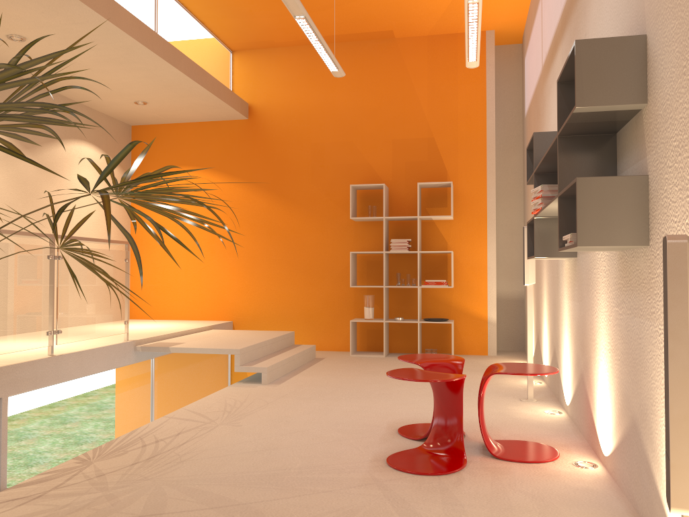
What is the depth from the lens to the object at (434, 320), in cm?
688.9
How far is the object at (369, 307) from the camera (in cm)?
706.4
